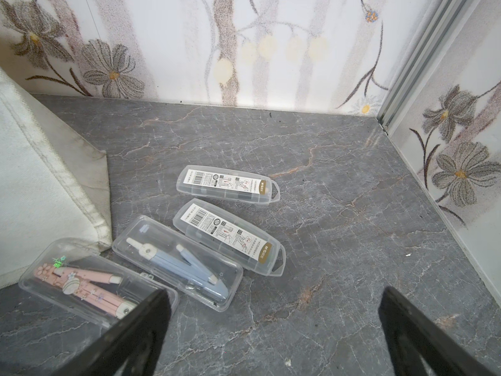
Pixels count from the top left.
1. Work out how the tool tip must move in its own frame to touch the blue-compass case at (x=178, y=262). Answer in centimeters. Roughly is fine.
In the gripper frame, the offset from the fingertips to the blue-compass case at (x=178, y=262) is 10 cm to the left, 9 cm down and 11 cm forward.
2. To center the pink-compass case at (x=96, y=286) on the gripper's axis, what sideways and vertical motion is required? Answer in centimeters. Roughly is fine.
The gripper should go 17 cm to the left and 9 cm down.
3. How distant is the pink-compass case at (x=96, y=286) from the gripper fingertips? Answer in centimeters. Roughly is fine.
Estimated at 21 cm.
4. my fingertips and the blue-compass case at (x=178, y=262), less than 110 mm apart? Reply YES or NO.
NO.
